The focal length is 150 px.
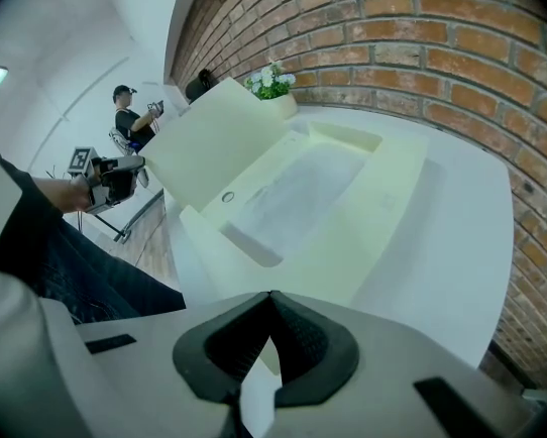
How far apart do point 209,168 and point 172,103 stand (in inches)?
98.04

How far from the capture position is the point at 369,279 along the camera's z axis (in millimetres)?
142

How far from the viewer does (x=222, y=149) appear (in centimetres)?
32.6

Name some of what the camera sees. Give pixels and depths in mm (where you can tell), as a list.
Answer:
- back sheet (290,197): 253 mm
- table (456,217)
- person (134,122)

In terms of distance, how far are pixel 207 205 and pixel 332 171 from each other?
26.9 cm

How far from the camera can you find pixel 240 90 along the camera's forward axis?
323mm

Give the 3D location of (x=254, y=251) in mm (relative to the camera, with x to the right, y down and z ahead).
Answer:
(-27, 48, 218)

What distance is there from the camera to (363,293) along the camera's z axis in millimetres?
136

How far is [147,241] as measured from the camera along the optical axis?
1.73 metres

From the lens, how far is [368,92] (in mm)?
306

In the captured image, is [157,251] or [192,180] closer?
[192,180]

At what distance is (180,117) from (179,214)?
0.792 ft

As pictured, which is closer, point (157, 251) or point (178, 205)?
point (178, 205)

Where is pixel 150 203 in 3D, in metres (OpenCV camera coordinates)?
(-2.129, -0.275, 2.223)

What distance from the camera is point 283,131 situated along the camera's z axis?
0.37m

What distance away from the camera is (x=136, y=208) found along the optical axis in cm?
208.1

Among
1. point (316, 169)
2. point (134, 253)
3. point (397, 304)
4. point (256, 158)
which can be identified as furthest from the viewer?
point (134, 253)

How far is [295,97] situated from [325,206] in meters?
0.55
